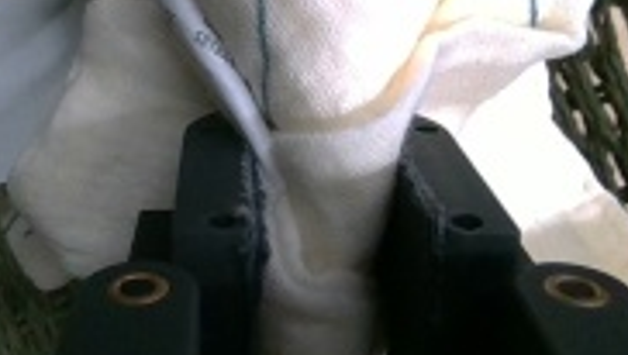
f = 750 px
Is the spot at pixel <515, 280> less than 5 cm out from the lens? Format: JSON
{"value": false}
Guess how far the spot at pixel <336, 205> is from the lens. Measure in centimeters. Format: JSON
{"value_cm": 8.8}
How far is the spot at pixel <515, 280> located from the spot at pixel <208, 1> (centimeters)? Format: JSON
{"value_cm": 4.4}
